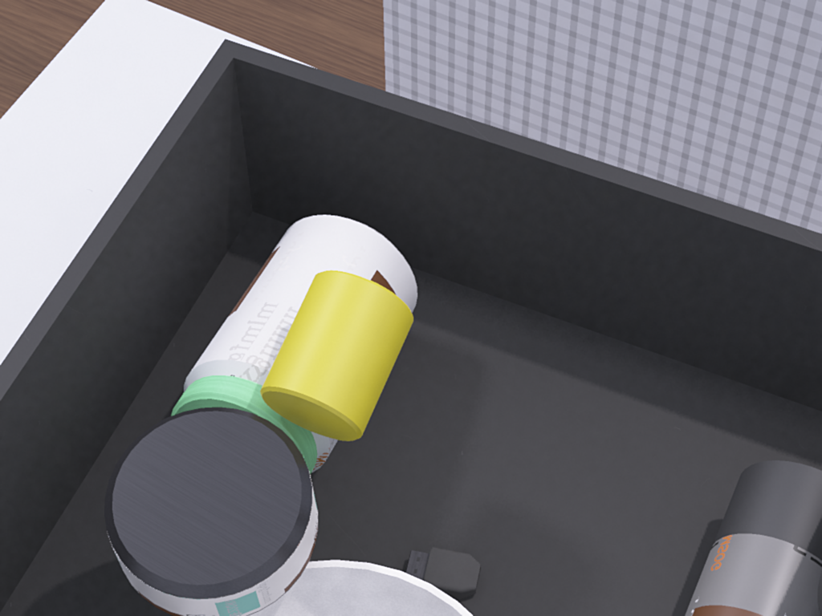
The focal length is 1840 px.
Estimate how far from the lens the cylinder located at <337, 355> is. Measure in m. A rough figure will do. 0.76
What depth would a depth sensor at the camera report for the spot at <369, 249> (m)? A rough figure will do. 0.86
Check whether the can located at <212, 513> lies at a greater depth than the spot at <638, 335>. Nope
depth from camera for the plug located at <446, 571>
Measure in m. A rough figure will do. 0.83
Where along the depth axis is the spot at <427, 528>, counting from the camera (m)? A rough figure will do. 0.85
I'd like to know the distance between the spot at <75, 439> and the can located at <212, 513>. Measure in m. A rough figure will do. 0.13
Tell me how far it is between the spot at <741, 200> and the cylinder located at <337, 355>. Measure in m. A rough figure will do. 0.76
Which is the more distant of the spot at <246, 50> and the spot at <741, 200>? spot at <741, 200>
